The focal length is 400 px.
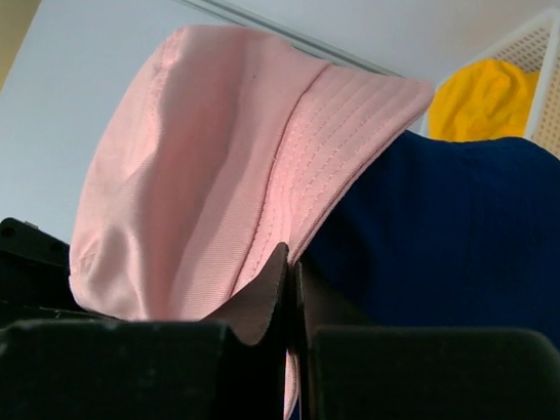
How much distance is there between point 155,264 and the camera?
0.576 ft

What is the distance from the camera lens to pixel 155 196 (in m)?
0.175

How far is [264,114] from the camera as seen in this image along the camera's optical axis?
0.178 meters

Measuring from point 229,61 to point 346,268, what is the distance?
0.109m

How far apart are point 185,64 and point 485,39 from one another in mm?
671

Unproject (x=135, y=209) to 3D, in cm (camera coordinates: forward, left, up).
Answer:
(17.2, 6.1, 0.0)

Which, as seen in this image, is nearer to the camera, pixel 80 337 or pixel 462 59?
pixel 80 337

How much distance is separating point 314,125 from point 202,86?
6.1cm

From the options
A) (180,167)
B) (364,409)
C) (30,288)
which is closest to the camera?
(364,409)

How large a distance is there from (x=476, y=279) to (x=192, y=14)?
872mm

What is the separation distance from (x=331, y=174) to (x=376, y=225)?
3.5 cm

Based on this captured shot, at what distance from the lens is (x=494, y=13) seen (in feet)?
1.980

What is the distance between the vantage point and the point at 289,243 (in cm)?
12.8

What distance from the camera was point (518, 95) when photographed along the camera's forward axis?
574 mm

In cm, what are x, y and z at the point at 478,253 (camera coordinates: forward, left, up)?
(16.0, -8.1, -1.8)

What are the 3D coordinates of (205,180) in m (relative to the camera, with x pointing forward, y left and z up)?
(0.184, 0.034, 0.013)

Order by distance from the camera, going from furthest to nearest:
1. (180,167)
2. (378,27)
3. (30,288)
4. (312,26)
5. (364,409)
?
(312,26)
(378,27)
(30,288)
(180,167)
(364,409)

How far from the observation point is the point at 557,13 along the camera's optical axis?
0.525 m

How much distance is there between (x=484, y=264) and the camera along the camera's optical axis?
6.31 inches

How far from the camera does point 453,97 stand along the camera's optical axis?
25.38 inches

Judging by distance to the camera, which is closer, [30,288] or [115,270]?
[115,270]

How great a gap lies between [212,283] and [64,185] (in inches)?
29.83

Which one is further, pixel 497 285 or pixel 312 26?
pixel 312 26
